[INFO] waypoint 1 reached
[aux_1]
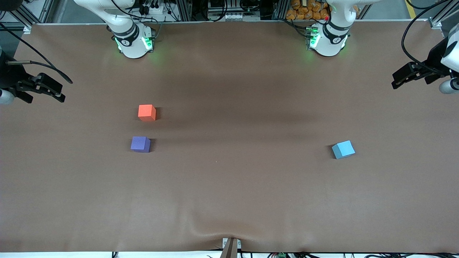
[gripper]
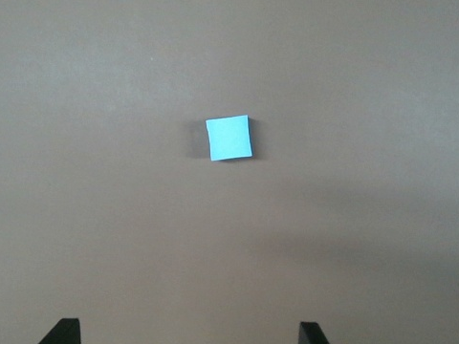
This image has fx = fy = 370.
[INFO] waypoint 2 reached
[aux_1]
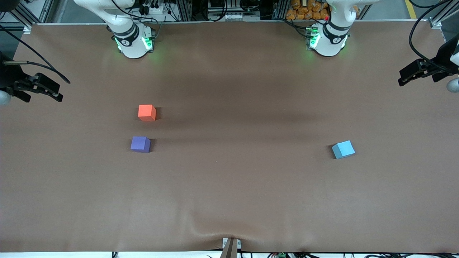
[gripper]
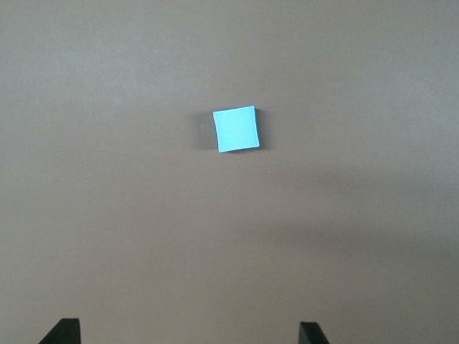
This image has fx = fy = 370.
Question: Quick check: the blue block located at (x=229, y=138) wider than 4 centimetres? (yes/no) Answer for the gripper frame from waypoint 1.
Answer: yes

